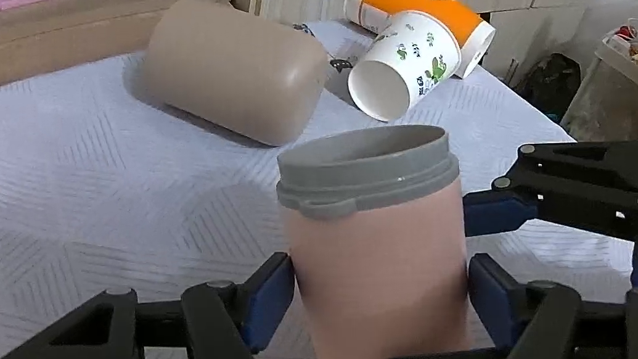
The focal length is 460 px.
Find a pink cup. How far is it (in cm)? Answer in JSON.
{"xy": [373, 214], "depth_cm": 12.2}
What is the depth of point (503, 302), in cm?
10.8
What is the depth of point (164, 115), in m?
0.293
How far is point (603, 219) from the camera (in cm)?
16.7
